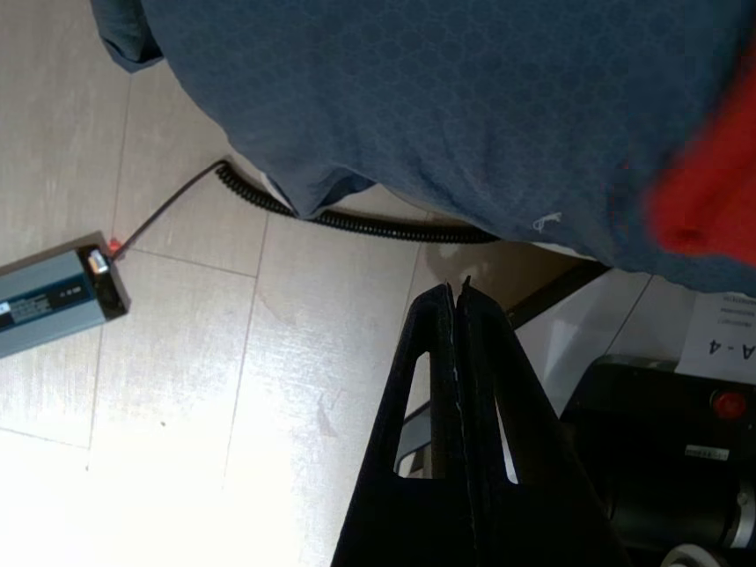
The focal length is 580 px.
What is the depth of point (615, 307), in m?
0.489
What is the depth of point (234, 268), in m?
0.745
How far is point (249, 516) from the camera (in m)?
0.863
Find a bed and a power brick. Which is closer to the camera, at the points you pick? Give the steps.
Bed: pixel (456, 106), depth: about 20.1 cm
Power brick: pixel (29, 305), depth: about 75.8 cm
Depths: 20.1 < 75.8
Closer: bed
